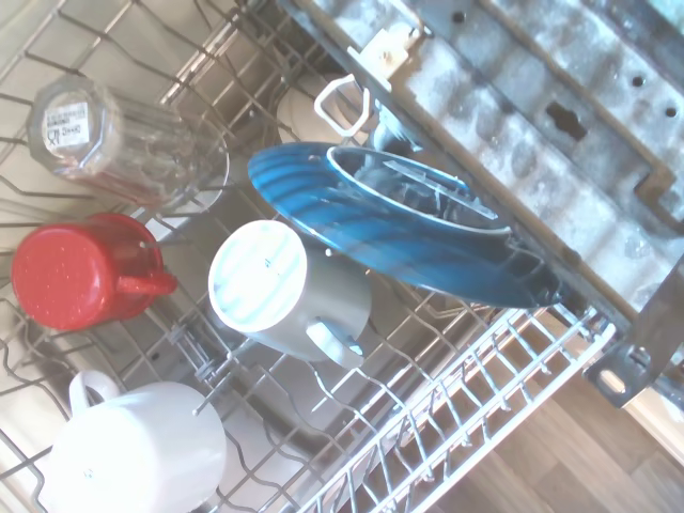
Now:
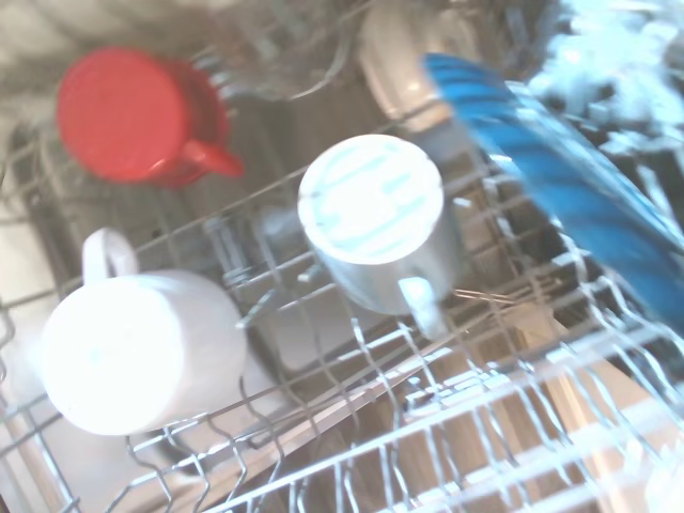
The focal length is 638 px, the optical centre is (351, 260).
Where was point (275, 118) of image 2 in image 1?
[196, 231]
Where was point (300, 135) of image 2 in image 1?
[221, 237]
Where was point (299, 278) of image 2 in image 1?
[257, 355]
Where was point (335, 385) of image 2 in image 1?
[320, 435]
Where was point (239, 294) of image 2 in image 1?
[215, 385]
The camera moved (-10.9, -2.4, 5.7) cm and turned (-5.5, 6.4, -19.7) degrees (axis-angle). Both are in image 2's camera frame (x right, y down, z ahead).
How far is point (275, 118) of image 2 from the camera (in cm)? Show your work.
In image 1: (196, 231)
Lens distortion: small
With the camera's turn undone = (196, 231) rotated by (5.5, -6.4, 19.7) degrees = (148, 103)
Disparity in x = 148 - 275 = -127 px
Pixels from centre = 148 - 351 = -203 px
Depth = (focal length * move right - pixels from centre * move ahead) / disparity = (638 * (-10.9) - (-203) * 5.7) / (-127) = (-6954.2 - (-1157.1)) / (-127) = -5797.1 / (-127) = 45.6 cm
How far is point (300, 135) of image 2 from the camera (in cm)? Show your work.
In image 1: (221, 237)
Lens distortion: small
With the camera's turn undone = (221, 237) rotated by (5.5, -6.4, 19.7) degrees = (171, 118)
Disparity in x = 171 - 300 = -129 px
Pixels from centre = 171 - 351 = -180 px
Depth = (focal length * move right - pixels from centre * move ahead) / disparity = (638 * (-10.9) - (-180) * 5.7) / (-129) = (-6954.2 - (-1026)) / (-129) = -5928.2 / (-129) = 46.0 cm
